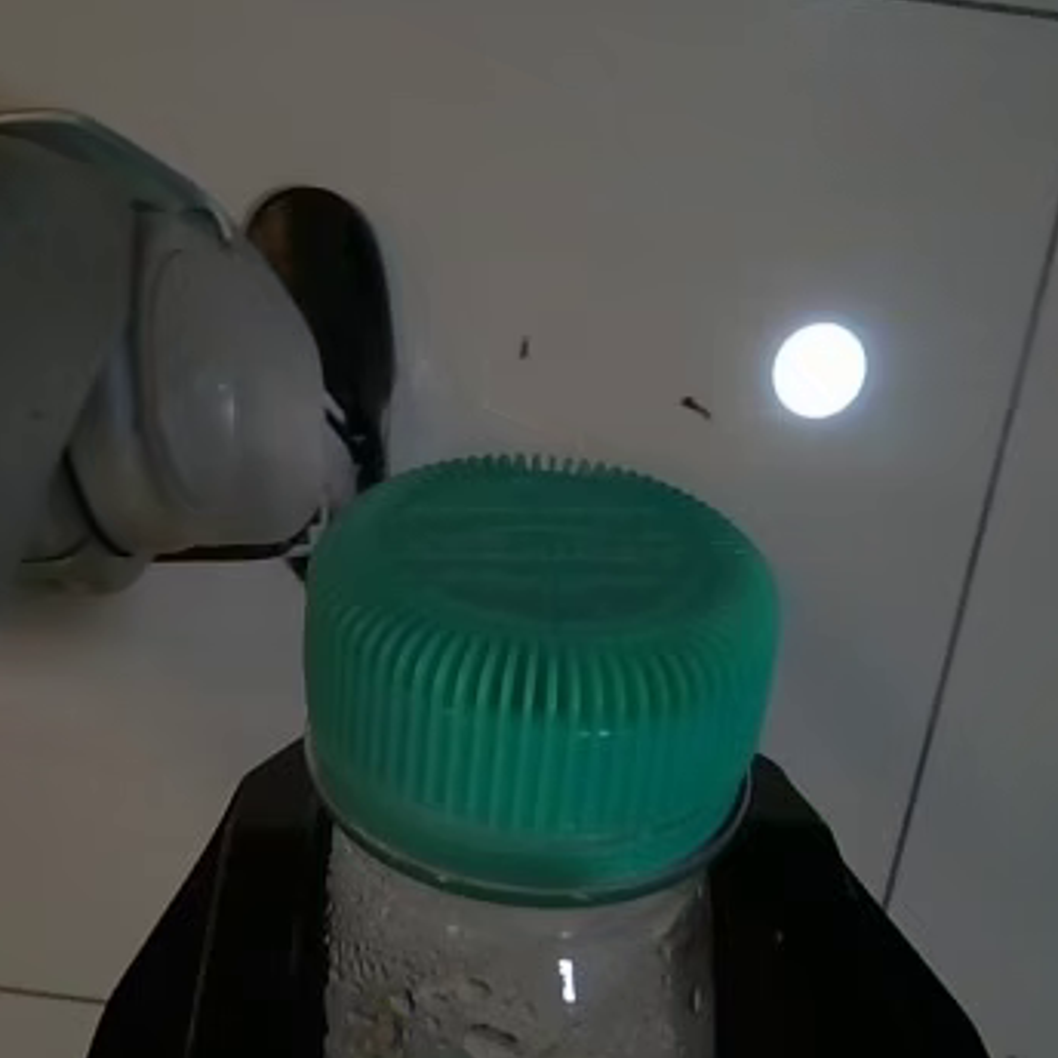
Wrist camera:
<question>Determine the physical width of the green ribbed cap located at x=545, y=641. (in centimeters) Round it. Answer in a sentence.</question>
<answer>The real-world width of the green ribbed cap located at x=545, y=641 is close to 3 cm.</answer>
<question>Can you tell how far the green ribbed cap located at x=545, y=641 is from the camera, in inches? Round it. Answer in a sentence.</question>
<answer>Along the camera's viewing axis, the green ribbed cap located at x=545, y=641 is 3 in out.</answer>
